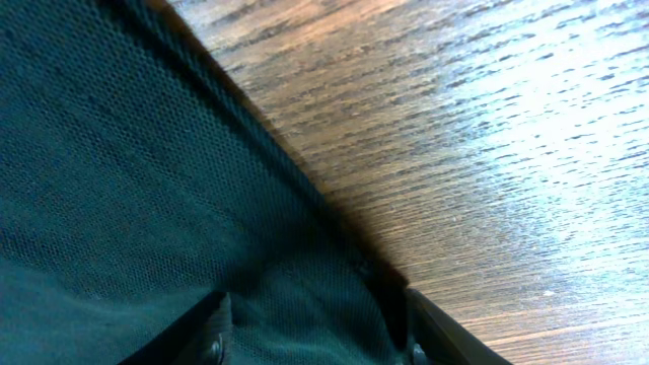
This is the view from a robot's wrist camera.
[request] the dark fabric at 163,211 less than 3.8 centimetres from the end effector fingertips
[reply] nope
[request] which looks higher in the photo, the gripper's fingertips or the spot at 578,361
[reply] the gripper's fingertips
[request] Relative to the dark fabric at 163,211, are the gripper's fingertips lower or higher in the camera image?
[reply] lower
